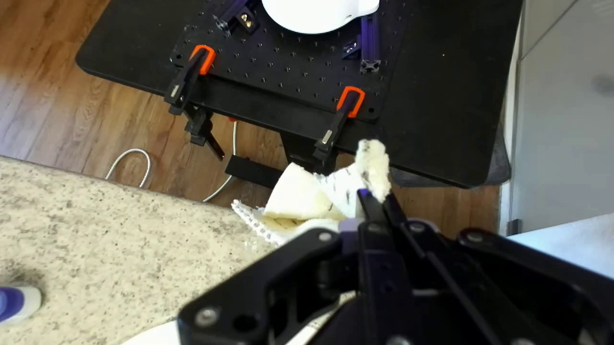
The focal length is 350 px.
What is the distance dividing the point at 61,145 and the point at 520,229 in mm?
1759

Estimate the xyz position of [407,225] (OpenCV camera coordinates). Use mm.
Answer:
(36, 19, 130)

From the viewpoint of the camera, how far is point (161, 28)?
0.530m

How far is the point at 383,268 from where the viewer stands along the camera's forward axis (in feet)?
0.318

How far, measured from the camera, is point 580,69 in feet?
3.602

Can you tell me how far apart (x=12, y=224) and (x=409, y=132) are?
48.5 centimetres

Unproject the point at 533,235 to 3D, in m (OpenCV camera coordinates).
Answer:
(0.499, 0.140, 0.788)

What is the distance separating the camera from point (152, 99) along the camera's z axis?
149.5 centimetres

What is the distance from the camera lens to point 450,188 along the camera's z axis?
1.347m

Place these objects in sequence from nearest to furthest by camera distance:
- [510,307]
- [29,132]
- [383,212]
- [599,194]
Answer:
1. [510,307]
2. [383,212]
3. [599,194]
4. [29,132]

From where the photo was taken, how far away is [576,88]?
42.99 inches

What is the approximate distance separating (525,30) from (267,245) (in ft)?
5.421

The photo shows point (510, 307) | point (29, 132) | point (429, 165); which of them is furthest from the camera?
point (29, 132)

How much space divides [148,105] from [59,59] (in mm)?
485

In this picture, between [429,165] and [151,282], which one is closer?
[151,282]

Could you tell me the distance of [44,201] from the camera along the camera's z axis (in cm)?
40.1

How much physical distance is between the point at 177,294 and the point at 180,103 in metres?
0.238

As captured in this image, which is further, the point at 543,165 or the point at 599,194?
the point at 543,165

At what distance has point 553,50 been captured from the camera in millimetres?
1270

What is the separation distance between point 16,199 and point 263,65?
33.7cm

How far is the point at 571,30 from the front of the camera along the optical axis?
1.194 m

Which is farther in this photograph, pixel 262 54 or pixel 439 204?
pixel 439 204

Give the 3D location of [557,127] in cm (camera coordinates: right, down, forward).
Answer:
(80.2, -14.9, 114.3)
